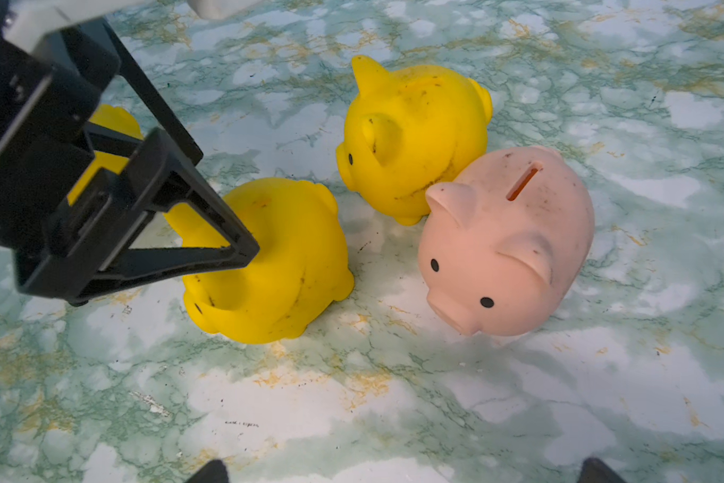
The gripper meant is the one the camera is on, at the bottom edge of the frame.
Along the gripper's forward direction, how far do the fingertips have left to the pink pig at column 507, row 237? 11.5 cm.
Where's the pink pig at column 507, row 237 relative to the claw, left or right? Right.
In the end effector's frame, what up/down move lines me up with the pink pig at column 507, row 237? 2.1 cm up.
